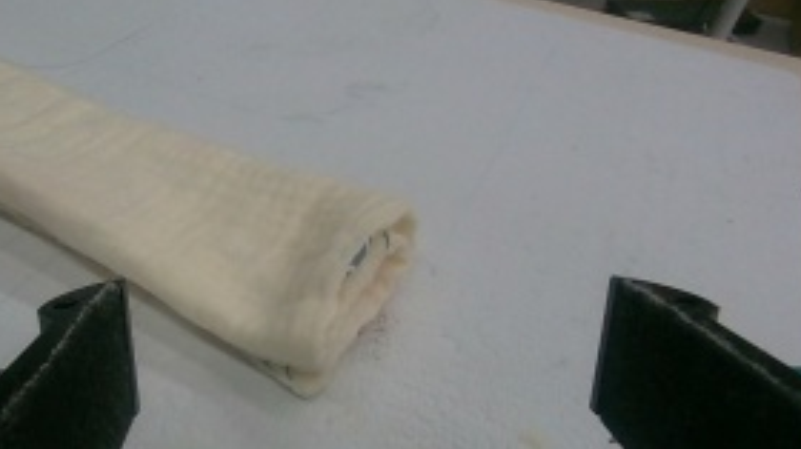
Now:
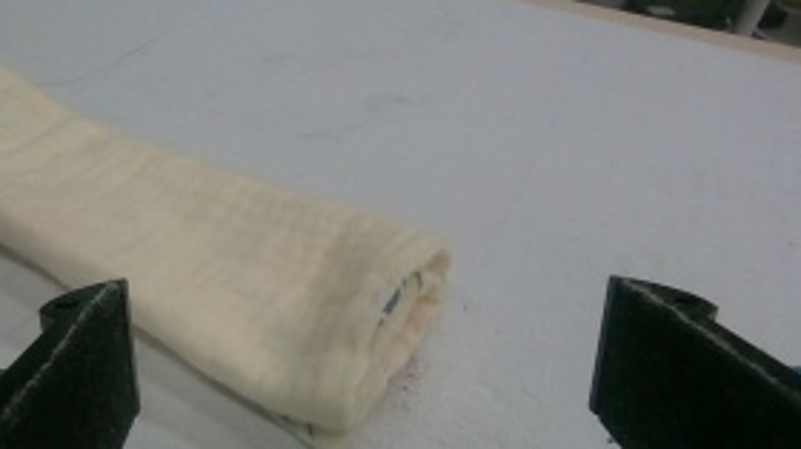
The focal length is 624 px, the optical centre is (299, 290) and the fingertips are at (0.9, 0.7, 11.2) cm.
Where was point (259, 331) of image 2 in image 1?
[241, 286]
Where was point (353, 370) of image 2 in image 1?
[323, 313]
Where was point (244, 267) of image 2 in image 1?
[229, 229]
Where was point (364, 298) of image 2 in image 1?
[335, 253]
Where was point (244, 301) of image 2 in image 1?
[228, 259]
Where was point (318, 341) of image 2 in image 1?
[294, 292]
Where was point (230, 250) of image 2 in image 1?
[216, 214]
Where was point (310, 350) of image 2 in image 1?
[286, 300]
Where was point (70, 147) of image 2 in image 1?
[70, 121]
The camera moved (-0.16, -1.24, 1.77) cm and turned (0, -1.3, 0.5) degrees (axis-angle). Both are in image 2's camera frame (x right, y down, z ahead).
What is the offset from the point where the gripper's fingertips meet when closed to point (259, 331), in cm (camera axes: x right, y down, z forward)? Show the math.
In image 1: (241, 286)
Lens distortion: small
Without the rotation = (241, 286) rotated by (0, 1.3, -0.5) degrees = (255, 286)
Disparity in y = 286 - 331 = -45 px
Pixels from centre = 286 - 290 = -4 px
Depth = (focal length × move down - pixels from centre × move ahead) / disparity = (624 × (-1.24) - (-4) × 1.77) / (-45) = (-773.76 - (-7.08)) / (-45) = -766.68 / (-45) = 17.0 cm
Right of the camera = (x - centre x) × depth / focal length = (259 - 299) × 17.0 / 624 = -1.1 cm
Down from the camera = (y - centre y) × depth / focal length = (331 - 290) × 17.0 / 624 = 1.1 cm
Offset = (right, down, depth) - fingertips = (-1.1, 1.1, 17.0) - (0.9, 0.7, 11.2) = (-2.0, 0.4, 5.8) cm
Between the fingers? no
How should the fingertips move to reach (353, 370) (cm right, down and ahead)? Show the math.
In image 1: (323, 313)
Lens distortion: small
Without the rotation = (323, 313) rotated by (0, 1.3, -0.5) degrees = (337, 313)
Disparity in y = 313 - 370 = -57 px
Pixels from centre = 313 - 290 = 23 px
Depth = (focal length × move down - pixels from centre × move ahead) / disparity = (624 × (-1.24) - 23 × 1.77) / (-57) = (-773.76 - 40.71) / (-57) = -814.47 / (-57) = 14.3 cm
Right of the camera = (x - centre x) × depth / focal length = (353 - 299) × 14.3 / 624 = 1.2 cm
Down from the camera = (y - centre y) × depth / focal length = (370 - 290) × 14.3 / 624 = 1.8 cm
Offset = (right, down, depth) - fingertips = (1.2, 1.8, 14.3) - (0.9, 0.7, 11.2) = (0.3, 1.1, 3.1) cm
Between the fingers? no
